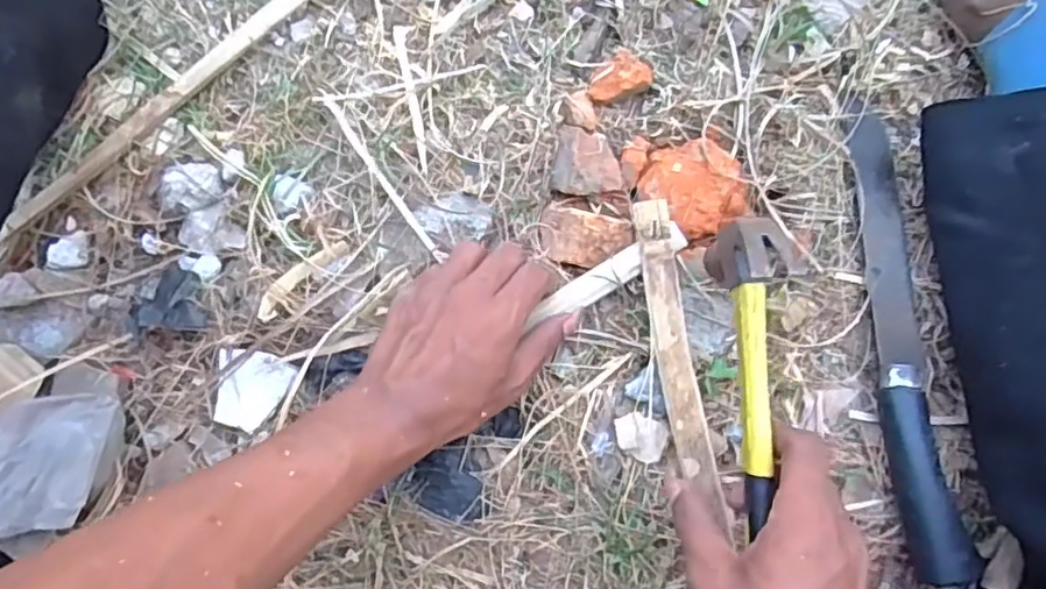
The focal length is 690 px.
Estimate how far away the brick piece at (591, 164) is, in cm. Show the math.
Endpoints: (549, 182), (624, 181)
Physical size ≈ 4.9 cm
Apparent size = √((624 − 549)² + (182 − 181)²) = 75 px
Distance from the camera = focal length × physical size / apparent size = 690 × 4.9 / 75 = 45.1 cm
